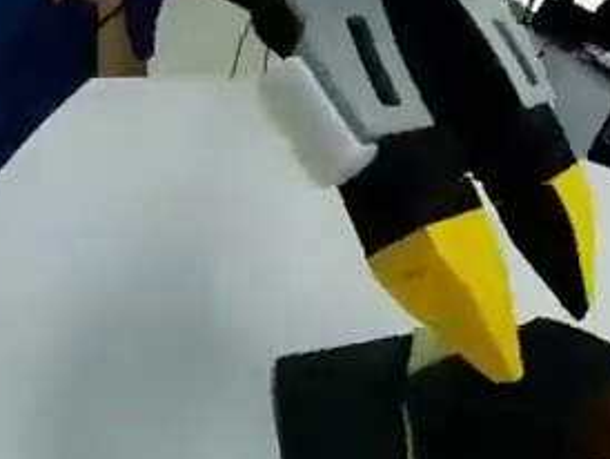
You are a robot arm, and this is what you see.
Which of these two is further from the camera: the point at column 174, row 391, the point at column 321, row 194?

The point at column 321, row 194.

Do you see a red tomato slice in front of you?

No, I don't see a red tomato slice.

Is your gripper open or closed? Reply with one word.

Open

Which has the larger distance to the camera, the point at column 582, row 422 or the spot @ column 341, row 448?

The spot @ column 341, row 448.

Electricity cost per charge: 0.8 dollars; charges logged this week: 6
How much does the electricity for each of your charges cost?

Each charge costs 0.8 dollars in electricity.

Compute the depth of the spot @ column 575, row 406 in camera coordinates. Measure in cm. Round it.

Around 10 cm.

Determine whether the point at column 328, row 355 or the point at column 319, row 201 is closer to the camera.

The point at column 328, row 355.

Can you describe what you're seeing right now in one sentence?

I see my black and grey gripper with yellow on its pointed fingertips, above a white surface with a dark object on it.

